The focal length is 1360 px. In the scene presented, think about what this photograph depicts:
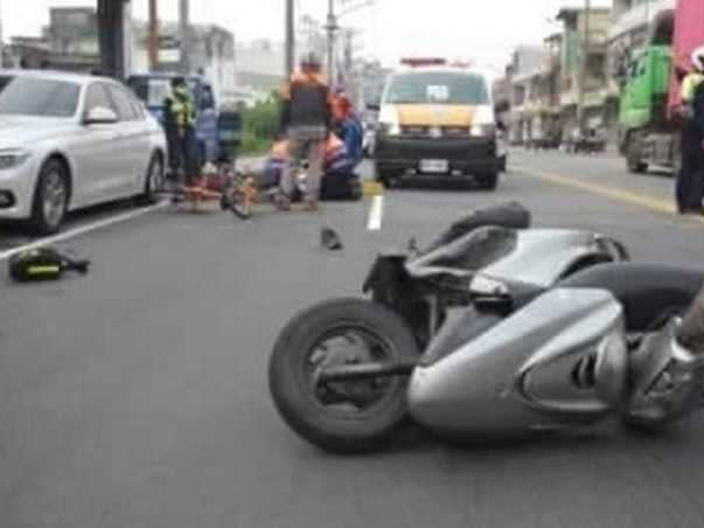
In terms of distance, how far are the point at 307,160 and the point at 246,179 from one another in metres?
0.78

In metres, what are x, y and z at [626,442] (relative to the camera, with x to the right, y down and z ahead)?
(1.05, 0.68, 5.20)

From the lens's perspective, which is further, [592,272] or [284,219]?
[284,219]

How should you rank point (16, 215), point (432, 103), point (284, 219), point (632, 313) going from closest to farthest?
point (632, 313)
point (16, 215)
point (284, 219)
point (432, 103)

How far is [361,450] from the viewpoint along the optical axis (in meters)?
4.96

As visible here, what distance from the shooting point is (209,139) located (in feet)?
76.8

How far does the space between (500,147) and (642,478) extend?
1605cm

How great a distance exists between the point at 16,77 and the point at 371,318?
30.9 feet

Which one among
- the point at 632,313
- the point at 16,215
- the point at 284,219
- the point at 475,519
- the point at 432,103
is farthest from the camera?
the point at 432,103

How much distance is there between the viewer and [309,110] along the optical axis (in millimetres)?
15496

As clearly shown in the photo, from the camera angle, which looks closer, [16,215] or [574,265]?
[574,265]

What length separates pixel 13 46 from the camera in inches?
1650

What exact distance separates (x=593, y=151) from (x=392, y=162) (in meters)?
45.9

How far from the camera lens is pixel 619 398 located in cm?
481

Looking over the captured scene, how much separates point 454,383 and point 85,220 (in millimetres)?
9997

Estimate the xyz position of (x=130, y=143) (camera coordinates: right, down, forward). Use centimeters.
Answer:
(-240, -131, 1474)

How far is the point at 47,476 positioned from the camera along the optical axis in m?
4.76

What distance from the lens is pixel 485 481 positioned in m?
4.71

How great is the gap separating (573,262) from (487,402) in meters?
1.03

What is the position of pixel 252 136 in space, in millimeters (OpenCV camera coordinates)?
(-3522, -4537, 48274)

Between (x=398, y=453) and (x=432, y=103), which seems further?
(x=432, y=103)

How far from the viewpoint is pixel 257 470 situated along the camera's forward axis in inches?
192

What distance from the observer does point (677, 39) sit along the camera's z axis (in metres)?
25.9
